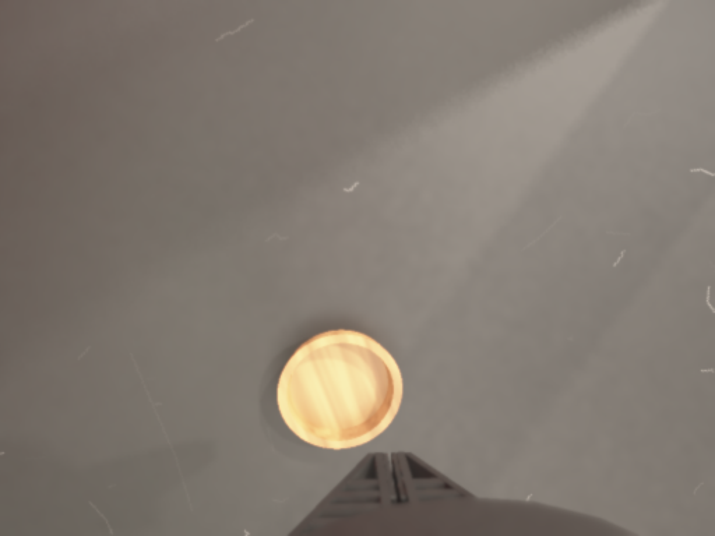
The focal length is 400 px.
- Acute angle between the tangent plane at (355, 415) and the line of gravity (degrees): 90
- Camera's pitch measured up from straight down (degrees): 13
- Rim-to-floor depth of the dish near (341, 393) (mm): 7
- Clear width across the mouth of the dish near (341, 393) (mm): 45
